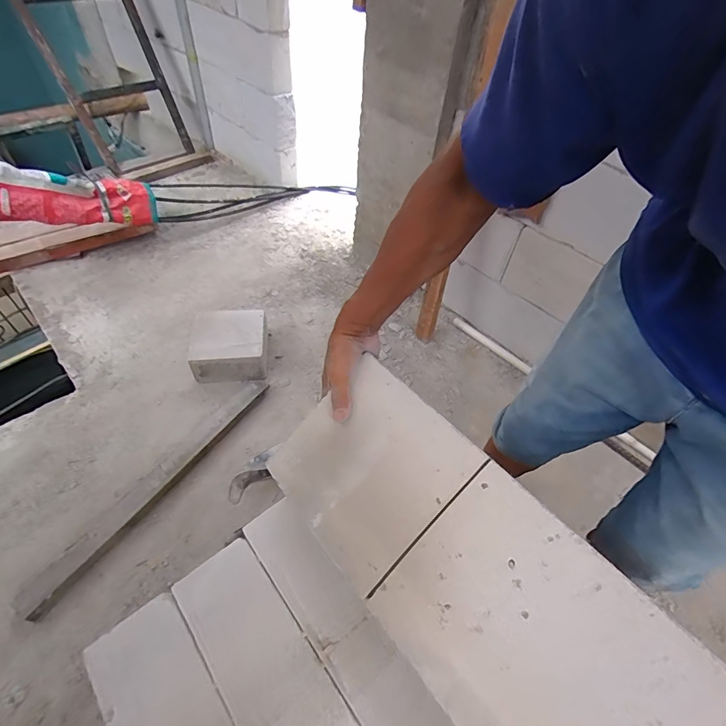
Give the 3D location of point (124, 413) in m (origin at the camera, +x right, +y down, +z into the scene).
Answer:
(-0.644, 0.137, 1.081)

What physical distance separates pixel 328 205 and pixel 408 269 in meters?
1.60

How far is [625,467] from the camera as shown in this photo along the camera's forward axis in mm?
1065

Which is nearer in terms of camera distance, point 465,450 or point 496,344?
point 465,450

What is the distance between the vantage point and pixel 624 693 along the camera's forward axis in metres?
0.32

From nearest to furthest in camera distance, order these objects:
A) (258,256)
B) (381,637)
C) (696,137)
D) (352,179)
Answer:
(696,137) → (381,637) → (258,256) → (352,179)

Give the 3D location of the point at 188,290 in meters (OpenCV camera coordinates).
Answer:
(-0.611, -0.254, 1.402)

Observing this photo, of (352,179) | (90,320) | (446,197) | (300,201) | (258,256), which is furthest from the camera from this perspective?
(352,179)

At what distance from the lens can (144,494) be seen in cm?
89.8

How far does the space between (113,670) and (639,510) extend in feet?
2.17

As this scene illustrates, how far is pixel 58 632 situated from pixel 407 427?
828mm

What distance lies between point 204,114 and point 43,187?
3.243ft

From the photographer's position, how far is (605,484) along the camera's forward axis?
3.418 feet

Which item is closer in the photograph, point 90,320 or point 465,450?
point 465,450

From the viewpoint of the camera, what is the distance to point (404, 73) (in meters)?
1.04

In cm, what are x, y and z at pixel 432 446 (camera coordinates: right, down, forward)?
(7.7, 9.3, 44.5)

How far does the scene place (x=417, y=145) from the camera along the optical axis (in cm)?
111.1

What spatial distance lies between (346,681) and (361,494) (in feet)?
0.67

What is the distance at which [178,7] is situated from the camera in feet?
5.36

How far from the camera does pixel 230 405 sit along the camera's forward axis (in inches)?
42.33

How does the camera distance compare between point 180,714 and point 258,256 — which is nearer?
point 180,714

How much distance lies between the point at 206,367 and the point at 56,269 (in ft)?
2.69

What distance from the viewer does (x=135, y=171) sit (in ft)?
6.07
